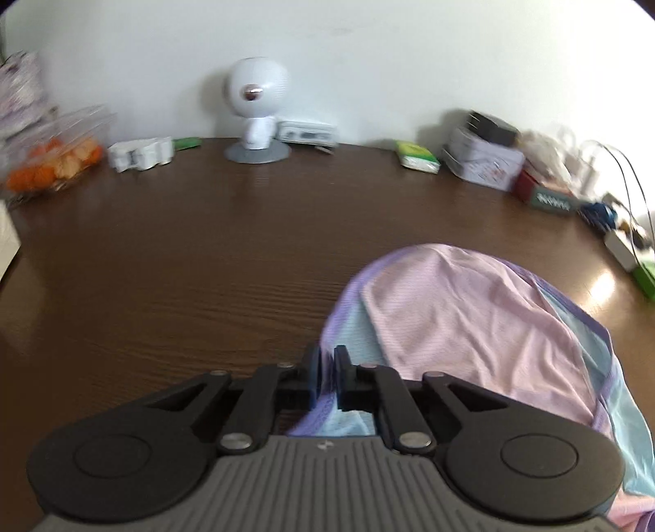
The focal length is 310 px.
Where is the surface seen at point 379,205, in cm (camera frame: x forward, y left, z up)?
(30.1, -5.3, 7.1)

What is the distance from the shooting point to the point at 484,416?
6.3 centimetres

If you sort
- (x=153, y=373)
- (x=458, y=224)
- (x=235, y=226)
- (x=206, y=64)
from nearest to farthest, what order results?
(x=153, y=373), (x=235, y=226), (x=458, y=224), (x=206, y=64)

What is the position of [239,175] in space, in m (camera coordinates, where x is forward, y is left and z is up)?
(0.324, 0.098, 0.113)

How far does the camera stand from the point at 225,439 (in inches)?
2.32

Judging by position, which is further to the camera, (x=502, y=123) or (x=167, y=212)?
(x=502, y=123)

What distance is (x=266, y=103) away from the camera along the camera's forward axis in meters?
0.305

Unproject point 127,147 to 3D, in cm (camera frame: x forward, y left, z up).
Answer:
(32.0, 26.6, 17.1)

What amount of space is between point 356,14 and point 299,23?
78 millimetres

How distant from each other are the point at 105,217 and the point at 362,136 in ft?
1.194

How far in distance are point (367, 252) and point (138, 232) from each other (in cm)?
20.3

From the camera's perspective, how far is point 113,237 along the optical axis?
0.230 meters

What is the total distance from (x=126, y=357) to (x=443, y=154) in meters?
0.464

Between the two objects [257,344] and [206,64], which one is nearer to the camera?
[257,344]

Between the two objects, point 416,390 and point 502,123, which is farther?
point 502,123

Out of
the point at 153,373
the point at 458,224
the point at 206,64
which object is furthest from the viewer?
the point at 206,64

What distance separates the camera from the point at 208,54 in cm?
33.6

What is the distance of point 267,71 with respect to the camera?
0.939ft

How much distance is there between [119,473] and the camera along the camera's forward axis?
0.136ft

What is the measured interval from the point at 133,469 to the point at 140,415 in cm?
1.7

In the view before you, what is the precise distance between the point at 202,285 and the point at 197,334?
41 mm

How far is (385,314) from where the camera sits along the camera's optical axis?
0.197 meters

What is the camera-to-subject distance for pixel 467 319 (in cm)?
19.8
